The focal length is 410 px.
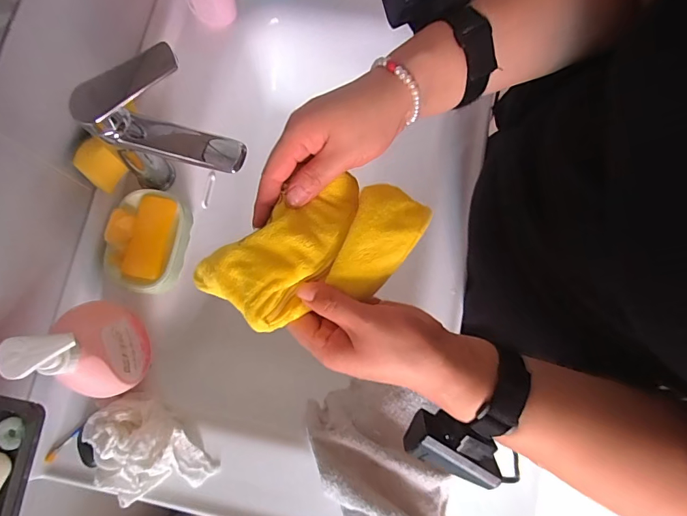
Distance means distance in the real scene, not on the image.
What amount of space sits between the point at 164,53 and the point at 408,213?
0.278 m

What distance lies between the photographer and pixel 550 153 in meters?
0.376

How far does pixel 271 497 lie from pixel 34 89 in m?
0.555

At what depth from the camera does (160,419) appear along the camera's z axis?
1.514 ft

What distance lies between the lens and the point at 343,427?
1.640 feet

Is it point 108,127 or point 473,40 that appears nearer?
point 473,40

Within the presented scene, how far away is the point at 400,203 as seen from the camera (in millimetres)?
320

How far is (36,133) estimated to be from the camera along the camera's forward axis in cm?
45.5

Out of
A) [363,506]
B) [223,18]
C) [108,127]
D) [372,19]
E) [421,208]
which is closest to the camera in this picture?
[421,208]

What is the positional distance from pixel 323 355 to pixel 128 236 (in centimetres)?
35.5

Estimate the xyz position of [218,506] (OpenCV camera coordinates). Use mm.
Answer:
(-153, 302, 485)

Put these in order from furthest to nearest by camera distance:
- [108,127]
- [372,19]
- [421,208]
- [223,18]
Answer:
[372,19] → [223,18] → [108,127] → [421,208]

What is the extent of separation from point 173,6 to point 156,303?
1.433 feet

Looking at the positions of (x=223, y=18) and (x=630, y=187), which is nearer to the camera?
(x=630, y=187)

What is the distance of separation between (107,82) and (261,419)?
0.435m

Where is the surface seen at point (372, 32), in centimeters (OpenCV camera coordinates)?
(4.3, -35.8, 65.4)

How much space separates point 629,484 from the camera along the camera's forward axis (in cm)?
29.7

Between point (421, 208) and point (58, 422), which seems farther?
point (58, 422)

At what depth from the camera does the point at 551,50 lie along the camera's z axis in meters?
0.332

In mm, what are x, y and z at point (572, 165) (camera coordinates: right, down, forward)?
(189, -77, 357)

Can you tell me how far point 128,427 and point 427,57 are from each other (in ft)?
1.584

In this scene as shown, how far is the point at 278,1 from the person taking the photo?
2.089ft

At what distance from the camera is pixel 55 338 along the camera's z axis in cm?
30.7
